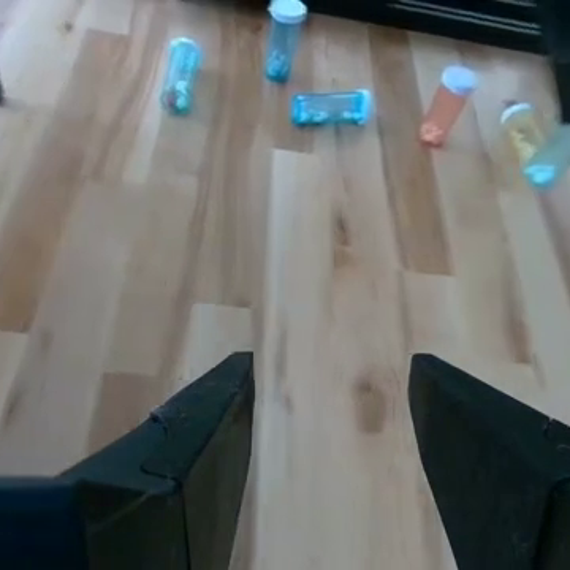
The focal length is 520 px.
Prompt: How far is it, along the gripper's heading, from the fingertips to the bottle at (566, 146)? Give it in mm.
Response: Roughly 225 mm.

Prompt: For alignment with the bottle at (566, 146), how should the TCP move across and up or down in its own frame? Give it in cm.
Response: Go 15.4 cm to the right and 3.1 cm up.

